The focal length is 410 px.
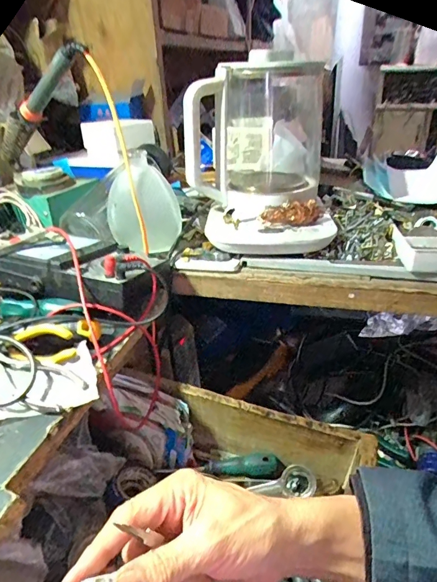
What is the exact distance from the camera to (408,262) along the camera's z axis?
456 mm

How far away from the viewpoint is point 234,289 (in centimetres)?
50.9

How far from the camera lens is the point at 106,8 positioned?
2.877 ft

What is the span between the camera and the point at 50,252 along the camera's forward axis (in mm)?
478

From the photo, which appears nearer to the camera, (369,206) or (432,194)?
(369,206)

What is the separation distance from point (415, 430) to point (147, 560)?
599 mm

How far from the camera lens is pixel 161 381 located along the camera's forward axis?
0.468 m

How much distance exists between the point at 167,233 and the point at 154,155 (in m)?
0.168

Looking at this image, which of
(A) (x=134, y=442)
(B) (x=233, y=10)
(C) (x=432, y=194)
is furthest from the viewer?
(B) (x=233, y=10)

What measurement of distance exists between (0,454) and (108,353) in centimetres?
12.6

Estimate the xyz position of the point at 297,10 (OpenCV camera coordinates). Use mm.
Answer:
(397, -1416, 2086)

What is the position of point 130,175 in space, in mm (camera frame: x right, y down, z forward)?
(-108, -142, 509)

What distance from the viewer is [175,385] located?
477 mm

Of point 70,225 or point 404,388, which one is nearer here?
point 70,225

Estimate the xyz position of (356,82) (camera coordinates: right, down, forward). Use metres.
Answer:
(0.661, -0.996, 1.975)

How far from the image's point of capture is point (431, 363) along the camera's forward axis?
0.729 meters

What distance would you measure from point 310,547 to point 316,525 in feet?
0.047

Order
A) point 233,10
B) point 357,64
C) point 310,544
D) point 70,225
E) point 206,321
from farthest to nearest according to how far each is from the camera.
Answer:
1. point 357,64
2. point 233,10
3. point 206,321
4. point 70,225
5. point 310,544

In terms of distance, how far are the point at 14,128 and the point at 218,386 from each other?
608 millimetres

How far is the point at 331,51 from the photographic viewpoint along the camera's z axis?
7.261 ft

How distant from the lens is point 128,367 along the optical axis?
0.496 metres

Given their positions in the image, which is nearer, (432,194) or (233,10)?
(432,194)

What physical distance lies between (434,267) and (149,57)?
30.39 inches
